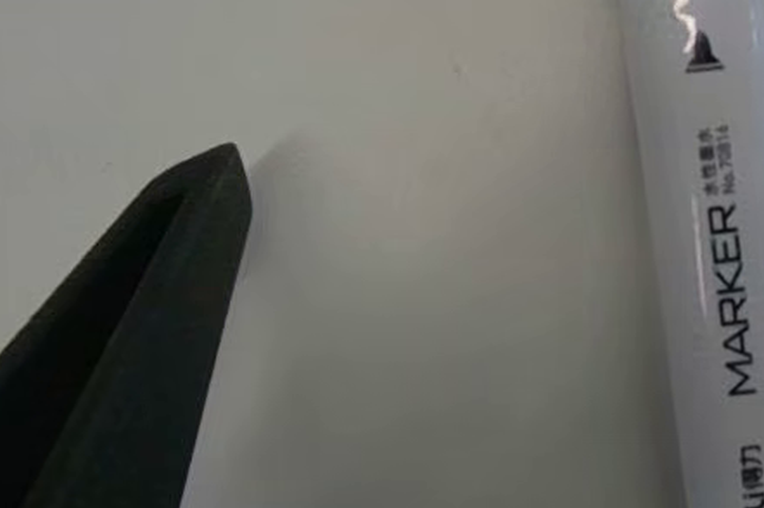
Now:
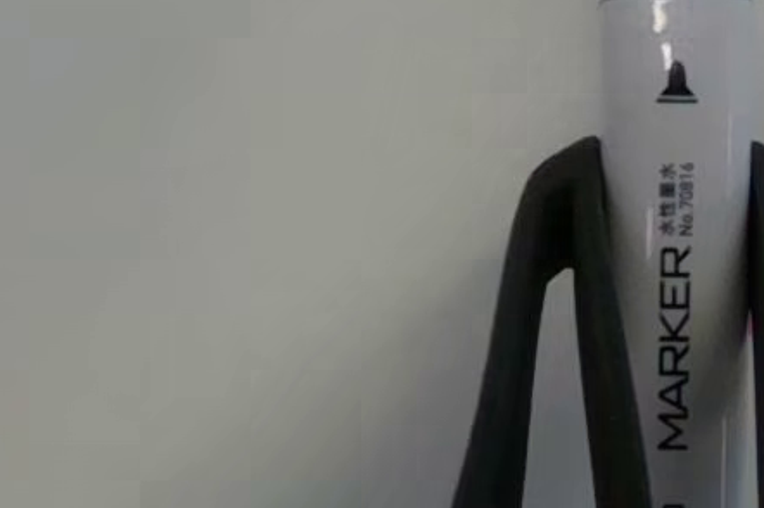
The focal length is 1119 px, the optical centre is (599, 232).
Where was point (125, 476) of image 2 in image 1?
out of view
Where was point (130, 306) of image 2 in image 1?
out of view
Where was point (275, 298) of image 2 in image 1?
hidden
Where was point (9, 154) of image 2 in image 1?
out of view
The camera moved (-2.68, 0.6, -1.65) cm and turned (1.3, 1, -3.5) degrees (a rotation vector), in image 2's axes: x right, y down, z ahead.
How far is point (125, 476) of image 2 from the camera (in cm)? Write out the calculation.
Same point in image 1: out of view, so can't triangulate
Estimated depth ~ 15.2 cm
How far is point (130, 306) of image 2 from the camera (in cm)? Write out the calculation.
Same point in image 1: out of view, so can't triangulate
Estimated depth ~ 15.2 cm
